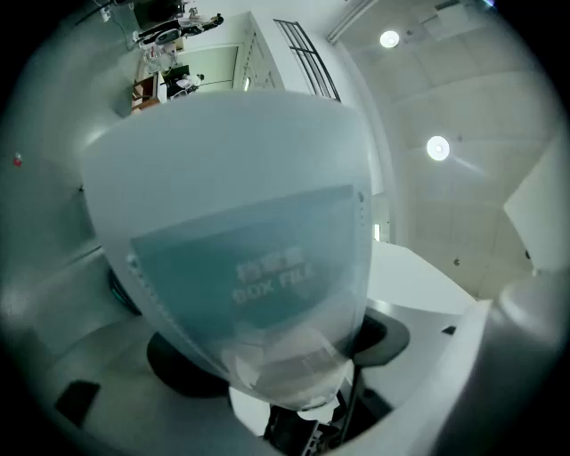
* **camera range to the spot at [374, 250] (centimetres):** 258
